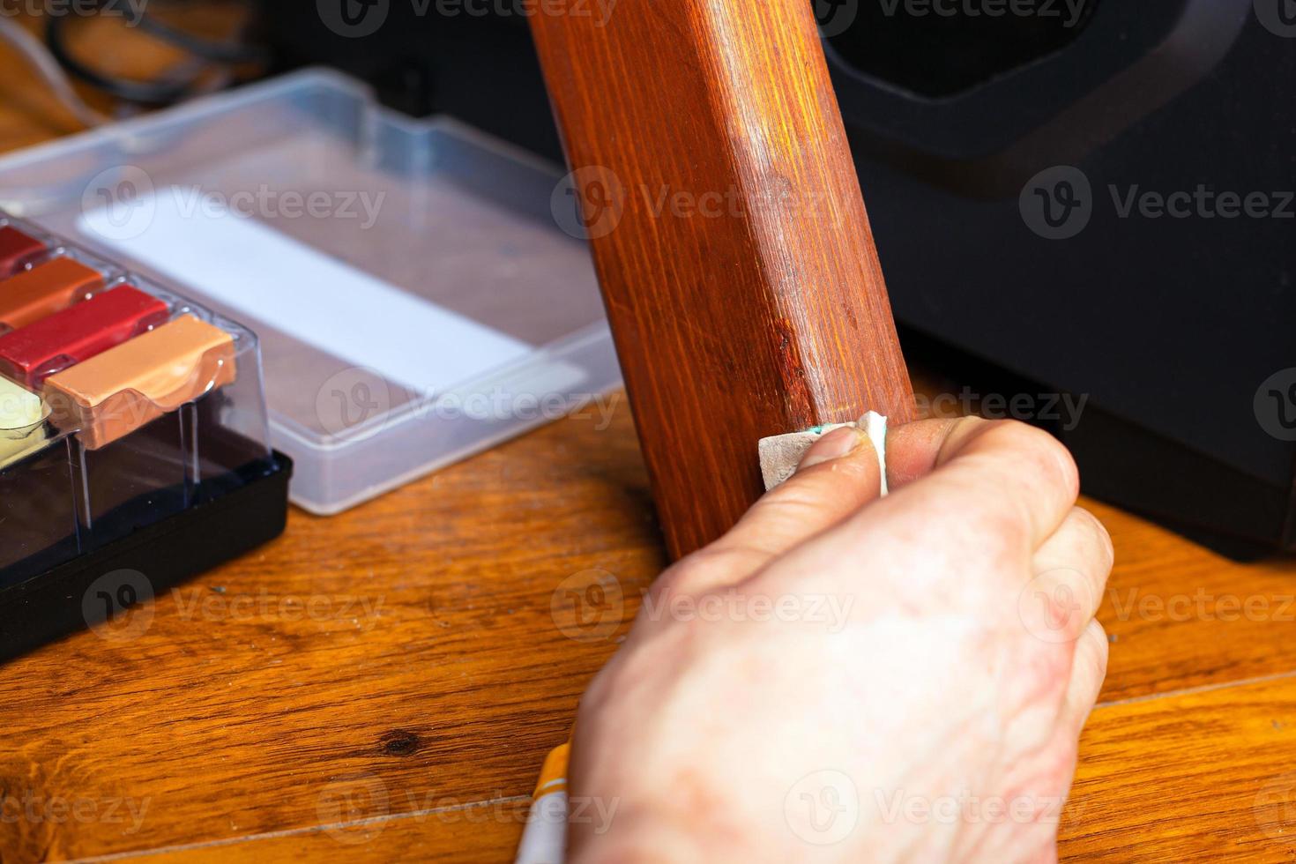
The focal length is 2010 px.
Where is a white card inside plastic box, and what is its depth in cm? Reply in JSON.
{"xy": [308, 292], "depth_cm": 52.1}
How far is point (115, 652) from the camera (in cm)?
37.7
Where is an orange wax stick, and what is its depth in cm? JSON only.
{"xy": [140, 380], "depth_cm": 37.4}
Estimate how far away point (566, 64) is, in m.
0.39
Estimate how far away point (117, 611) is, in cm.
38.6
